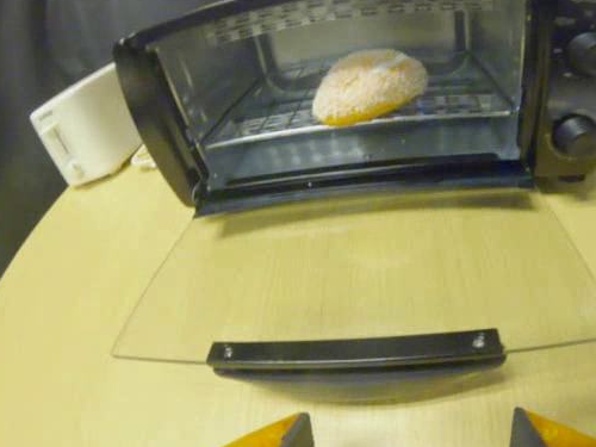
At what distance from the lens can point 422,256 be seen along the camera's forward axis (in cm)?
24.7

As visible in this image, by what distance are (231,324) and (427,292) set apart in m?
0.128

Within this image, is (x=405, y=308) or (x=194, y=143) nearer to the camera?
(x=405, y=308)

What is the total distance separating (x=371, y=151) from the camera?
0.292m

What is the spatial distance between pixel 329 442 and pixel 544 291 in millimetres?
161

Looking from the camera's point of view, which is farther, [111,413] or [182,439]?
[111,413]

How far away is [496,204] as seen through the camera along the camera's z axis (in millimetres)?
268

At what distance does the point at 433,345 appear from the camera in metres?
0.155

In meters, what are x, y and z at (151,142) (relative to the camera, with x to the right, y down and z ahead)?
(-0.115, -0.072, 0.281)

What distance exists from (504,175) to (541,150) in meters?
0.035

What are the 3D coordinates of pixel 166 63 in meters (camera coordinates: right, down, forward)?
(-0.104, -0.133, 0.253)

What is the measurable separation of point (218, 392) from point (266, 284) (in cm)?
9.0

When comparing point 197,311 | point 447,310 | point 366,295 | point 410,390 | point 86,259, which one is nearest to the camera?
point 410,390

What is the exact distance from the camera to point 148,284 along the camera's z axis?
306mm

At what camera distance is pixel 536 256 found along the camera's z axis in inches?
8.62

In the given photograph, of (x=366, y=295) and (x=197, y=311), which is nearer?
(x=366, y=295)

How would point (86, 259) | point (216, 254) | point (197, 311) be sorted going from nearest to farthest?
point (197, 311)
point (216, 254)
point (86, 259)

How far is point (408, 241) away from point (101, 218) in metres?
0.357

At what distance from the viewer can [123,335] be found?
0.270 metres

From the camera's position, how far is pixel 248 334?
0.777 feet

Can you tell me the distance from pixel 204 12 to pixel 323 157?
0.157 m

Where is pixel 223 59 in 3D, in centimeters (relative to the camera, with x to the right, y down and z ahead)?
(-7.9, -17.2, 32.8)

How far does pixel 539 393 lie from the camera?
0.150 meters
